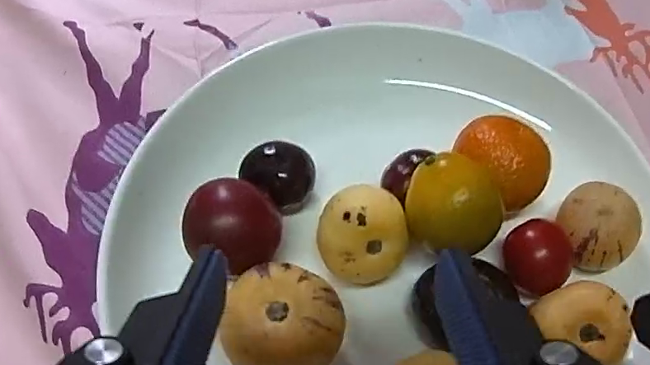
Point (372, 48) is 2.1 centimetres above the work surface.
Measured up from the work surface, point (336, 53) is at 2.2 centimetres.
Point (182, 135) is 2.5 centimetres above the work surface.
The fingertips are 8.3 centimetres off the work surface.
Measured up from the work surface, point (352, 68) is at 1.6 centimetres.
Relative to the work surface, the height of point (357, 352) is 0.0 centimetres.
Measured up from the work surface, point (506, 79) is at 1.9 centimetres.
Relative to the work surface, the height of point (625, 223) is 3.3 centimetres.
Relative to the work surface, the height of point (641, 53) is 0.0 centimetres.
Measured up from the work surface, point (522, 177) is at 3.4 centimetres.
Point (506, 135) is 3.9 centimetres above the work surface.
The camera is 20.7 centimetres above the work surface.
